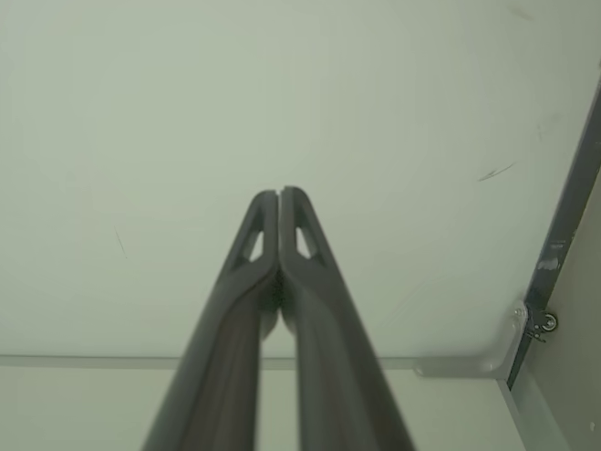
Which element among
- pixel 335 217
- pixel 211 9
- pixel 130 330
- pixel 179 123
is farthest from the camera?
pixel 130 330

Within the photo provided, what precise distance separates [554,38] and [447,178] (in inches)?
10.16

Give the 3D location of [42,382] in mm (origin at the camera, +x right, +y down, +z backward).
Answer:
(-589, 358, -984)

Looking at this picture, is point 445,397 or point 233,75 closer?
point 233,75

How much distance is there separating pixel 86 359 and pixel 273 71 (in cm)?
81.1

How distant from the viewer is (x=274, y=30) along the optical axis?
0.66m

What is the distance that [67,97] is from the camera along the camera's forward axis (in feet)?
2.28

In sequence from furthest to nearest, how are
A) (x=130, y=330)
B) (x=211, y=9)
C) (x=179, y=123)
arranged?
(x=130, y=330)
(x=179, y=123)
(x=211, y=9)

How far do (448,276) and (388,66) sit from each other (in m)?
0.46

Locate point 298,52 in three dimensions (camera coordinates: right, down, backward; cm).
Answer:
(-0.4, -26.0, -68.2)

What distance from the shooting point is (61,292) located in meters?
0.93

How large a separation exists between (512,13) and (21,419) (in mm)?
1166

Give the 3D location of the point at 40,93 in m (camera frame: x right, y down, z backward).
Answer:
(-0.415, -0.212, -0.687)

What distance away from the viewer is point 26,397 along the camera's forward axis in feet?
3.12

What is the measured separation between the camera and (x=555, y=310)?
959 millimetres

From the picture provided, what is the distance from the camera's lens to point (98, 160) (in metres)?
0.76

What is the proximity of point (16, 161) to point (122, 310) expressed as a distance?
1.258 ft

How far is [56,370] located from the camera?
1016 millimetres

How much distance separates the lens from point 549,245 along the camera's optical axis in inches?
35.83

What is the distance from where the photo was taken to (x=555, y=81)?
28.77 inches

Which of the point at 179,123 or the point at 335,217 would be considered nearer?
the point at 179,123

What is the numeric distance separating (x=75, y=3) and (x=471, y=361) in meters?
1.06

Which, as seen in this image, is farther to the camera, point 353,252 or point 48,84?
point 353,252
